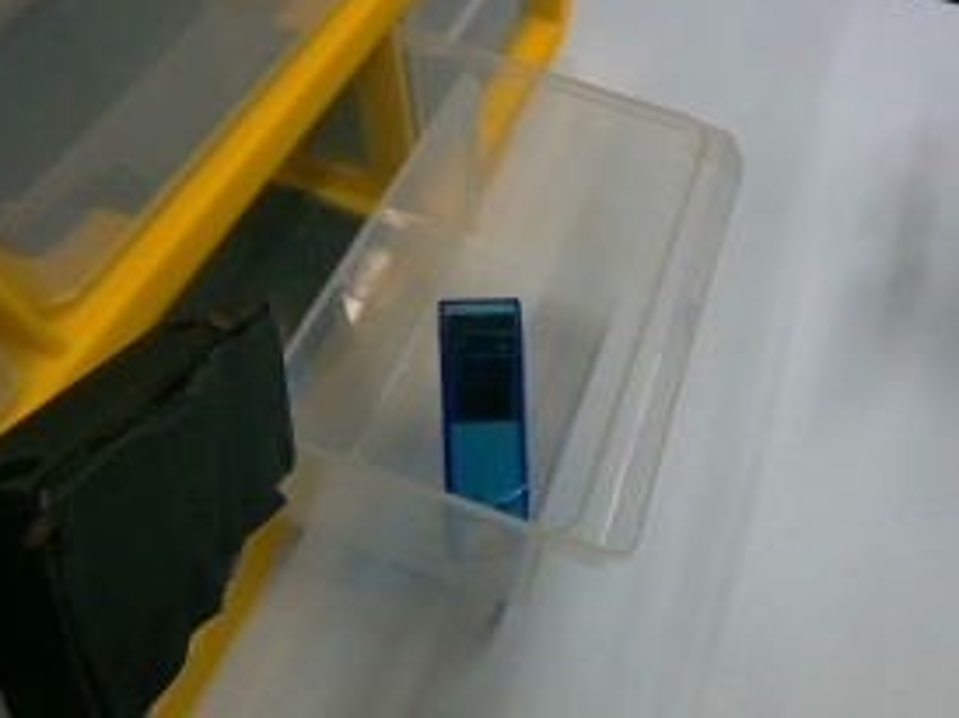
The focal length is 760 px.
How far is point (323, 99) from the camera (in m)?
0.183
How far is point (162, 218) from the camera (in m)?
0.148
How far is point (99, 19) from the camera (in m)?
0.120
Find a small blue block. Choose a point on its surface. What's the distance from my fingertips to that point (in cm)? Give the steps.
Where the fingertips would meet: at (656, 348), depth ≈ 11.4 cm
Small blue block: at (481, 404), depth ≈ 19.6 cm
Ahead = object depth − fingertip depth = 19.6 − 11.4 = 8.2 cm
Right of the fingertips ≈ -3.8 cm
Down from the fingertips ≈ 2.0 cm
Distance = √(ahead² + right² + down²) = √(8.2² + (-3.8)² + 2.0²) = 9.3 cm
